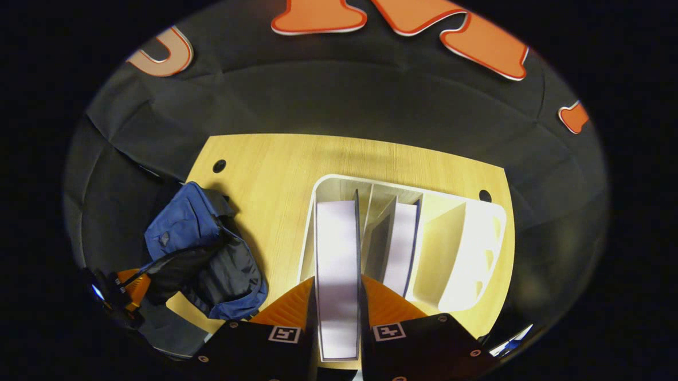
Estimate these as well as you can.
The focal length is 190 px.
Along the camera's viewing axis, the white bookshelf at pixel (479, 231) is 24.5cm out.
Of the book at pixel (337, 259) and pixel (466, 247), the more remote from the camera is pixel (466, 247).
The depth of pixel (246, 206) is 44.4cm.
